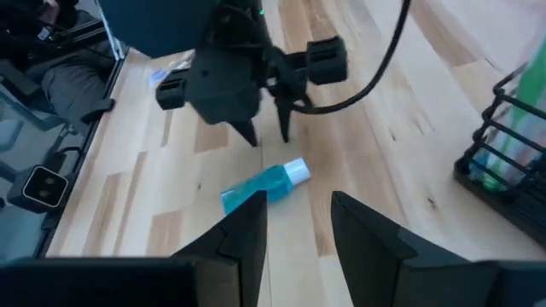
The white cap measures 20 mm across.
